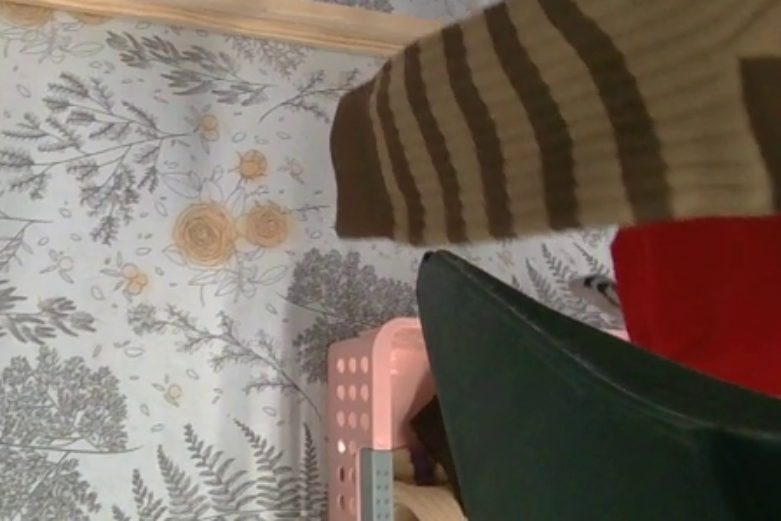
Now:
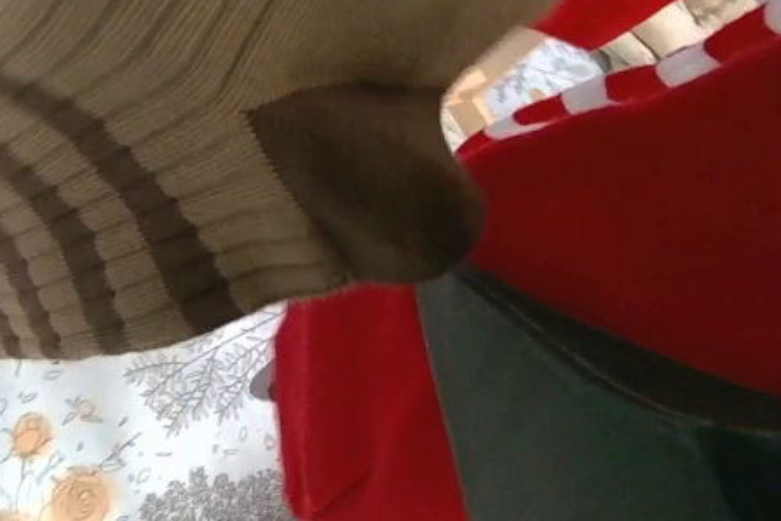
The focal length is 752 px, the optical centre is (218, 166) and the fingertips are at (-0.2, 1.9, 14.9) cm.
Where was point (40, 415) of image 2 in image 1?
[264, 157]
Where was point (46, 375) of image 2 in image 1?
[278, 133]
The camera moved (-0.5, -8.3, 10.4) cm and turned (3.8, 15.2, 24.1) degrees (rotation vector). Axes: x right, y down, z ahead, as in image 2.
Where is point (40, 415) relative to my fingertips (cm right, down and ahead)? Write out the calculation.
Match in image 1: (264, 157)
Lens distortion: small
With the camera's turn undone = (264, 157) rotated by (-3.8, -15.2, -24.1) degrees = (71, 230)
Disparity in y = 230 - 415 = -185 px
Pixels from centre = 230 - 166 = 64 px
Depth = (focal length * move down - pixels from centre * move ahead) / disparity = (752 * (-8.3) - 64 * 10.4) / (-185) = (-6241.6 - 665.6) / (-185) = -6907.2 / (-185) = 37.3 cm
Right of the camera = (x - centre x) * depth / focal length = (40 - 218) * 37.3 / 752 = -8.8 cm
Down from the camera = (y - centre y) * depth / focal length = (415 - 166) * 37.3 / 752 = 12.4 cm
Offset = (right, down, depth) - fingertips = (-8.8, 12.4, 37.3) - (-0.2, 1.9, 14.9) = (-8.6, 10.5, 22.4) cm
Would the fingertips close on that exact spot? no
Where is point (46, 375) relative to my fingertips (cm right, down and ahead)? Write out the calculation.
Match in image 1: (278, 133)
Lens distortion: small
With the camera's turn undone = (278, 133) rotated by (-3.8, -15.2, -24.1) degrees = (74, 202)
Disparity in y = 202 - 375 = -173 px
Pixels from centre = 202 - 166 = 36 px
Depth = (focal length * move down - pixels from centre * move ahead) / disparity = (752 * (-8.3) - 36 * 10.4) / (-173) = (-6241.6 - 374.4) / (-173) = -6616 / (-173) = 38.2 cm
Right of the camera = (x - centre x) * depth / focal length = (46 - 218) * 38.2 / 752 = -8.7 cm
Down from the camera = (y - centre y) * depth / focal length = (375 - 166) * 38.2 / 752 = 10.6 cm
Offset = (right, down, depth) - fingertips = (-8.7, 10.6, 38.2) - (-0.2, 1.9, 14.9) = (-8.5, 8.7, 23.3) cm
Would the fingertips close on that exact spot? no
